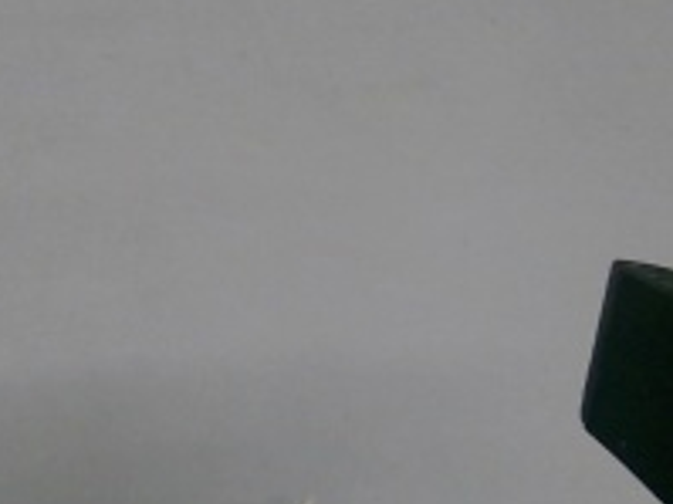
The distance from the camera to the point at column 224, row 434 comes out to 17.2cm.
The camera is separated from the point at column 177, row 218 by 21.2cm.
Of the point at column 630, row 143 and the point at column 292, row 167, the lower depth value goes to the point at column 292, row 167.
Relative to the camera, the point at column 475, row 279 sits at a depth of 23.1cm.
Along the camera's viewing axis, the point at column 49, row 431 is 15.8cm out.
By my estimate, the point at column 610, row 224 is 26.6cm from the camera.
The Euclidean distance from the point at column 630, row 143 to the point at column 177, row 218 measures 18.3cm.
